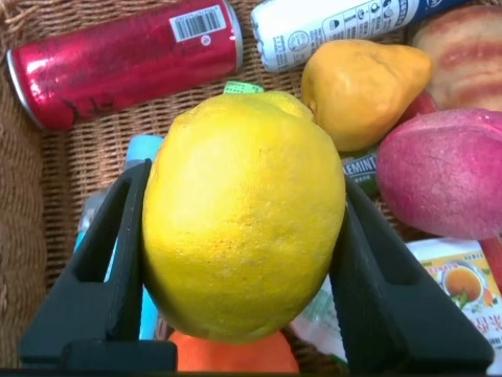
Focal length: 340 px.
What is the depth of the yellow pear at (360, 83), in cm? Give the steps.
Actual size ≈ 6.6 cm
Edges: (319, 48), (400, 118)
Size in pixels = √((400 − 319)² + (118 − 48)²) = 107 px
Depth = focal length × actual size / size in pixels = 340 × 6.6 / 107 = 21.0 cm
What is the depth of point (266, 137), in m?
0.09
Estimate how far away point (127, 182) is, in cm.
12.0
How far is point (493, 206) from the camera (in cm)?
16.3
